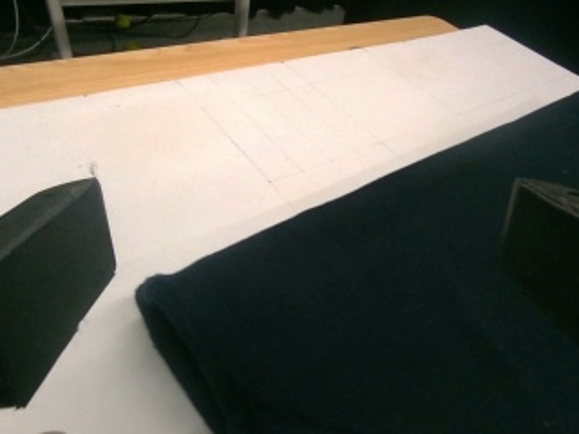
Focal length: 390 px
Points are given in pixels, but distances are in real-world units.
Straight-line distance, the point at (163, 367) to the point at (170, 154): 16 cm.
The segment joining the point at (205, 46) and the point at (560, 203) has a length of 45 cm.
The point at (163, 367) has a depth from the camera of 18 cm.
